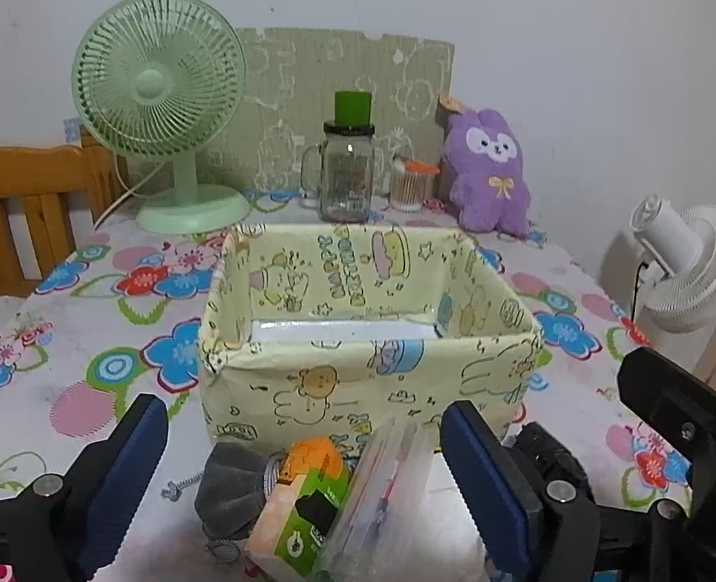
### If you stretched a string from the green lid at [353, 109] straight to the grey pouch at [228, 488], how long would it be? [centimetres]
49

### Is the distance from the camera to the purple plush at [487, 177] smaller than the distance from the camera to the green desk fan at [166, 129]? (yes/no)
No.

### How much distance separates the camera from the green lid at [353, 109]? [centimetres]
54

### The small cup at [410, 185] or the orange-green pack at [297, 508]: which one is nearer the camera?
orange-green pack

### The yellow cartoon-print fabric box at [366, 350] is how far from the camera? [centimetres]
21

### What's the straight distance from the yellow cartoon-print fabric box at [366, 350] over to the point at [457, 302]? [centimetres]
15

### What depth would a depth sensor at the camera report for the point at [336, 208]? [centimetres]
59

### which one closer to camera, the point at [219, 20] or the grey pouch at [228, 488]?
grey pouch at [228, 488]

